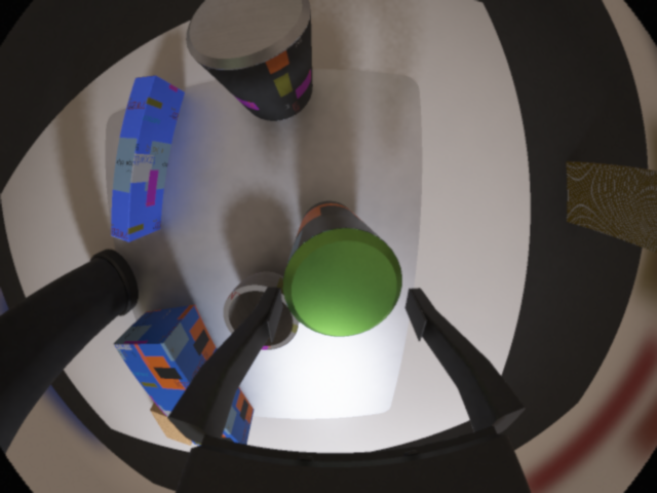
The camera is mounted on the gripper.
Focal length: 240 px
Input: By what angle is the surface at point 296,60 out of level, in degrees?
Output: 90 degrees
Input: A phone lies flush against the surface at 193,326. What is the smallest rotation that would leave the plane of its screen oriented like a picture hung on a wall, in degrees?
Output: 0 degrees
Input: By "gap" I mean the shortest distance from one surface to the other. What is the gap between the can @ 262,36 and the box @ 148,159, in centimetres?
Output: 6.8 cm
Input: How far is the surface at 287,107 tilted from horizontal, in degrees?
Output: 90 degrees
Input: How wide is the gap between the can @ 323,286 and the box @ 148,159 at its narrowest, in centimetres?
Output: 15.3 cm
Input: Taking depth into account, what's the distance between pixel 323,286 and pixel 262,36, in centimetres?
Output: 11.7 cm
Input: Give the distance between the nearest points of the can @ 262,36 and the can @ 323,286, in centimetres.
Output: 8.3 cm
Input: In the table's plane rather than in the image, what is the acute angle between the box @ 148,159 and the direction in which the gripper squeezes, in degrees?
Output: 76 degrees
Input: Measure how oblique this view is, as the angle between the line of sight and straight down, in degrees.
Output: 16 degrees
